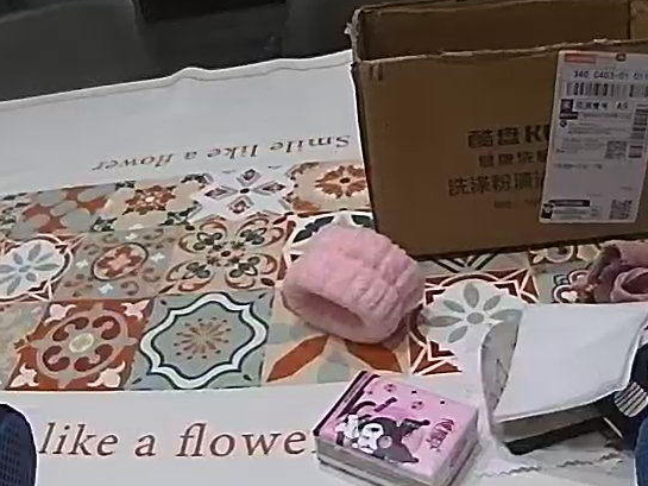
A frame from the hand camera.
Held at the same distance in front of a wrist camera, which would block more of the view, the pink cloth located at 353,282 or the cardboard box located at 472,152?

The cardboard box.

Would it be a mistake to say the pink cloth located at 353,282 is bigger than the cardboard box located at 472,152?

Yes.

